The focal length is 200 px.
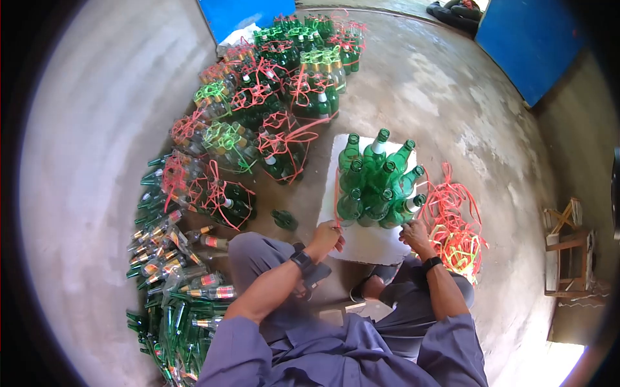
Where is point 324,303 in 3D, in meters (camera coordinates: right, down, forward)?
(0.005, 0.472, 0.764)

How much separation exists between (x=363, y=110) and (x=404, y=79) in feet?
1.550

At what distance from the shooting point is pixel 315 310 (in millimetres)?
729

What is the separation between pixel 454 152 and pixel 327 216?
86.3cm

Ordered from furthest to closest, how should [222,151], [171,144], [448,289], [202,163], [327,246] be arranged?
1. [171,144]
2. [202,163]
3. [222,151]
4. [327,246]
5. [448,289]

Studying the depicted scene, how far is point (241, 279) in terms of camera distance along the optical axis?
0.391 meters

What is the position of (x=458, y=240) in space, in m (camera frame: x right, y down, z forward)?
(0.623, 0.218, 0.750)

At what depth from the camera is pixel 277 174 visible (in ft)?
2.735

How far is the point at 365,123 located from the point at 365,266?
2.402ft

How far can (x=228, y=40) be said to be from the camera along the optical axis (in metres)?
1.077

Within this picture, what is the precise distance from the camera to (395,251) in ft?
2.008

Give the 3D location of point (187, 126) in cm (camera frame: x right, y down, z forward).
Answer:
(-69.8, -34.4, 80.4)

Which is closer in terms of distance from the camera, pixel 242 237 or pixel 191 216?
pixel 242 237

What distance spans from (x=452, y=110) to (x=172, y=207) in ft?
5.930

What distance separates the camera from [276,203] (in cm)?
91.9

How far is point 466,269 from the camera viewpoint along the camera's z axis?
656 millimetres

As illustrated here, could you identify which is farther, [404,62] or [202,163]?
[404,62]

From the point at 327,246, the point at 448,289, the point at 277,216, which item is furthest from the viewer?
the point at 277,216

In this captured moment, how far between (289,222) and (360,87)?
3.061ft

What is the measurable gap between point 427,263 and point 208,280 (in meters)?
0.873

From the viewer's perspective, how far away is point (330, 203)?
25.33 inches

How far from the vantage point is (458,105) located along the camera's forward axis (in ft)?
3.427

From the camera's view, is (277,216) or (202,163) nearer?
(277,216)
